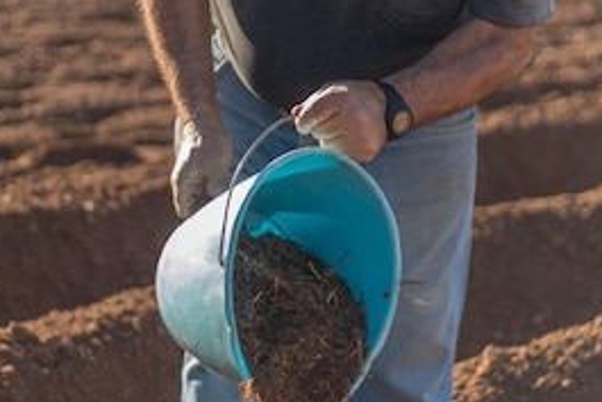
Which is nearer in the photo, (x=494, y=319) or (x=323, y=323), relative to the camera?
(x=323, y=323)

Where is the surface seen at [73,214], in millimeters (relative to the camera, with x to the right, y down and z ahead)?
(-707, 42, 5691)

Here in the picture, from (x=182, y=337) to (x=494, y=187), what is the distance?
3438 mm

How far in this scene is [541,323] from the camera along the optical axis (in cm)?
581

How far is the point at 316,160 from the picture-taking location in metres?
3.26

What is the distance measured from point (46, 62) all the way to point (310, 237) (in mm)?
4056

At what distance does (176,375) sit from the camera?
16.4 feet

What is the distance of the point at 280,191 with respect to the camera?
3.45m

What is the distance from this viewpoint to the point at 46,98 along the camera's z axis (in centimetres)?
690

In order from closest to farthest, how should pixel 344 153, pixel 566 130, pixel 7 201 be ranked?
pixel 344 153, pixel 7 201, pixel 566 130

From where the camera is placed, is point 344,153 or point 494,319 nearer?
point 344,153

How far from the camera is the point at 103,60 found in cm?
752

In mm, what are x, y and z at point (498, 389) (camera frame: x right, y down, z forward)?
(528, 503, 4905)

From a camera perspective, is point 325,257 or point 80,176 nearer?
point 325,257

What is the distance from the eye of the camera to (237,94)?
12.1ft

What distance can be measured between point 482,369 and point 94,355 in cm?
105

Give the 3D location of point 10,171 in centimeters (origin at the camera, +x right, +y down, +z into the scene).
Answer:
(-98, -10, 614)

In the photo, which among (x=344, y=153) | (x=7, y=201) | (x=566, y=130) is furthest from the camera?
(x=566, y=130)

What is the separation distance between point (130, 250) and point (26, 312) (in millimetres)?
448

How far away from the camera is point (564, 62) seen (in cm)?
784

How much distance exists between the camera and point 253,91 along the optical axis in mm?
3639

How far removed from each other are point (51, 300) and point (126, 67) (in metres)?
2.07

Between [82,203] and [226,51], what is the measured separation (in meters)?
2.15
